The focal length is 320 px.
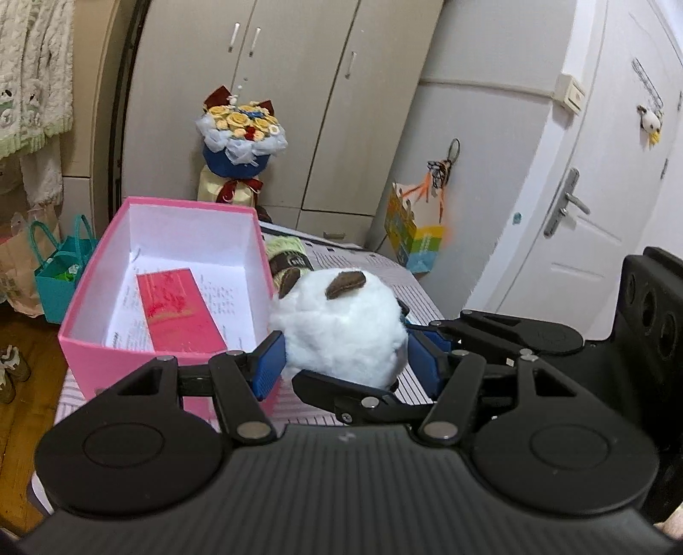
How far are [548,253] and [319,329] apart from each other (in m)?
0.99

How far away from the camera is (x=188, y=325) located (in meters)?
0.37

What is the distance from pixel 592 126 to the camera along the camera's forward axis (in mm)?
657

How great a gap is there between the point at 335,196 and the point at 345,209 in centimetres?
8.0

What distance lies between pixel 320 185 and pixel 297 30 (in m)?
0.61

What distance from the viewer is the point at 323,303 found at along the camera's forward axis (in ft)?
0.50

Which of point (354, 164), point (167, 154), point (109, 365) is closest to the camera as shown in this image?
point (109, 365)

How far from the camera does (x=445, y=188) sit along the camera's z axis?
100.6 centimetres

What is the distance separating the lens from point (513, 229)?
78.9 centimetres

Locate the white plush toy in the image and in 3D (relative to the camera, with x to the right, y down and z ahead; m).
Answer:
(342, 329), at (-0.001, 0.031, 0.145)

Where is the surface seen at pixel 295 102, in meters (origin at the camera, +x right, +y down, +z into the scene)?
(-0.173, -0.562, 1.008)

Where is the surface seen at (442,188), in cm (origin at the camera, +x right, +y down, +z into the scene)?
(32.5, -24.6, 100.2)

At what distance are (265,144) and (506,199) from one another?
2.213 ft

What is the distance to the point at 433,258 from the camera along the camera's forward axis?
1.03m

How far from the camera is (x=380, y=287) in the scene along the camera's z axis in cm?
16.4

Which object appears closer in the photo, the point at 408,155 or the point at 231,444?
the point at 231,444

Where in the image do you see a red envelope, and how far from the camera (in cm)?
[179, 312], 38.0 cm

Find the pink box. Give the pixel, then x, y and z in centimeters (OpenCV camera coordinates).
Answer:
[86,299], at (-25.5, 3.6, 23.6)

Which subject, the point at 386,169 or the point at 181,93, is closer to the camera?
the point at 181,93

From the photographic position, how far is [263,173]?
3.653 feet
